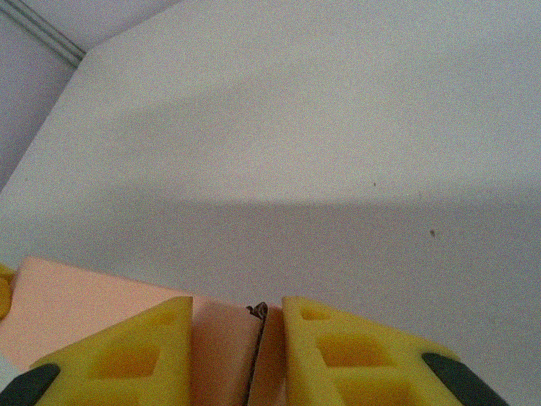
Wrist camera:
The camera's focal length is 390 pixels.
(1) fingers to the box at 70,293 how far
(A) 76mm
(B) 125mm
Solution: (A)
